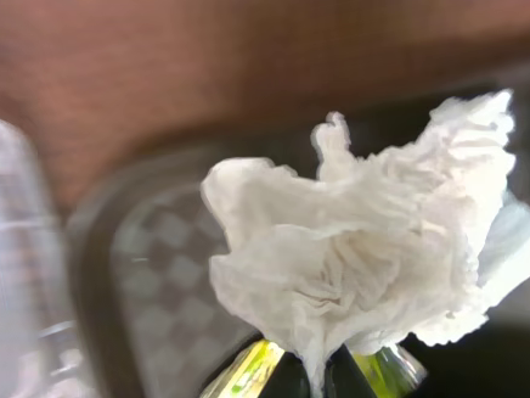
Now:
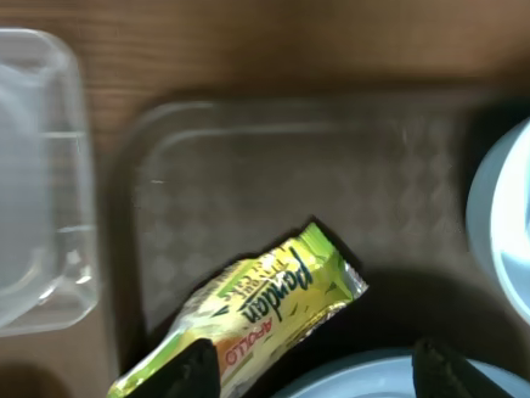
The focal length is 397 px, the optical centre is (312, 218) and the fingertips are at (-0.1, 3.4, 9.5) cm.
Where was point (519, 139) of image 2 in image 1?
out of view
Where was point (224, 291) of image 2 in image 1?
[238, 384]
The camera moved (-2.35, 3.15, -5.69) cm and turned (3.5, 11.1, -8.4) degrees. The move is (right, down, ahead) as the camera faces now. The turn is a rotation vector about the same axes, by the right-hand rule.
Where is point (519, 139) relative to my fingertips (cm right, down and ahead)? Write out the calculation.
Same point in image 1: out of view, so can't triangulate
Depth ~ 17.5 cm
Right of the camera = (x - centre x) * depth / focal length = (519 - 312) * 17.5 / 397 = 9.1 cm
Down from the camera = (y - centre y) * depth / focal length = (139 - 218) * 17.5 / 397 = -3.5 cm
Offset = (right, down, depth) - fingertips = (9.1, -3.5, 17.5) - (-0.1, 3.4, 9.5) = (9.2, -6.9, 8.0) cm
Would the fingertips close on that exact spot? no
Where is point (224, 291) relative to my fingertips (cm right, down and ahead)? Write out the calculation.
Same point in image 1: (238, 384)
Lens distortion: small
Corrected for the turn = (238, 384) rotated by (-3.5, -11.1, 8.4) degrees = (123, 405)
Disparity in y = 405 - 291 = 114 px
Pixels from centre = 405 - 218 = 187 px
Depth = (focal length * move down - pixels from centre * move ahead) / disparity = (397 * 3.15 - 187 * (-5.69)) / 114 = (1250.55 - (-1064.03)) / 114 = 2314.58 / 114 = 20.3 cm
Right of the camera = (x - centre x) * depth / focal length = (224 - 312) * 20.3 / 397 = -4.5 cm
Down from the camera = (y - centre y) * depth / focal length = (291 - 218) * 20.3 / 397 = 3.7 cm
Offset = (right, down, depth) - fingertips = (-4.5, 3.7, 20.3) - (-0.1, 3.4, 9.5) = (-4.4, 0.3, 10.8) cm
Would the fingertips close on that exact spot? no
